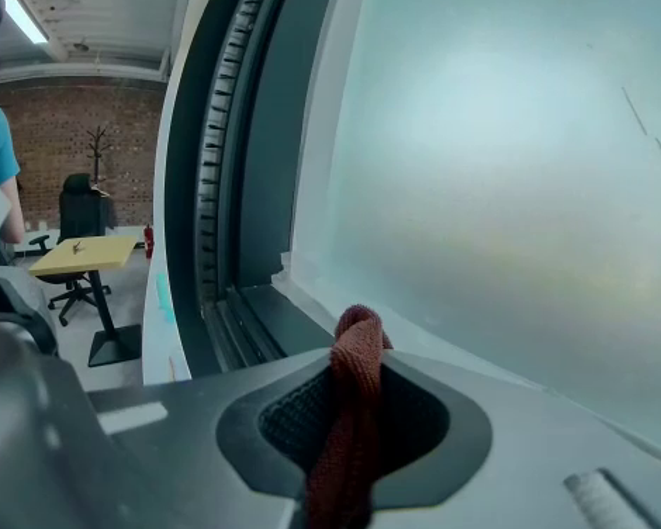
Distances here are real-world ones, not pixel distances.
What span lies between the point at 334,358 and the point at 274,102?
193 millimetres

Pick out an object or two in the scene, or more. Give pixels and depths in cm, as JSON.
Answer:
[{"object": "cloth", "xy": [350, 408], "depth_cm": 8.3}, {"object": "frame channel", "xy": [236, 315], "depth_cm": 17.4}]

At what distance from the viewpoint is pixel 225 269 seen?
192mm

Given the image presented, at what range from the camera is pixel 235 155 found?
159 millimetres

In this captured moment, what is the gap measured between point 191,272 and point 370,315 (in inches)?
7.56

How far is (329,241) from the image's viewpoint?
16.5 centimetres

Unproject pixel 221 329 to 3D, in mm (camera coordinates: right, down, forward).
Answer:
(-89, 53, 165)

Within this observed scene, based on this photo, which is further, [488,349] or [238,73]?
[238,73]

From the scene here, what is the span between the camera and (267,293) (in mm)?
201

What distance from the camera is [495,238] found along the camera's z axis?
0.075 metres

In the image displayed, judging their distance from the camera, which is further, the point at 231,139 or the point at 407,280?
the point at 231,139

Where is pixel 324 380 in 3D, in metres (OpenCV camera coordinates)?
(-0.003, 0.048, 0.083)

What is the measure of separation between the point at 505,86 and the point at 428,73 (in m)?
0.045

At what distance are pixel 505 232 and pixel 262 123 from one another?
18.7 cm

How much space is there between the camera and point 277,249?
0.209 m

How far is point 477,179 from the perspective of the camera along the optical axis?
0.253 ft

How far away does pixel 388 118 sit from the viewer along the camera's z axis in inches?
4.29

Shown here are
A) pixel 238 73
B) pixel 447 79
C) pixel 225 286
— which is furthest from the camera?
pixel 225 286
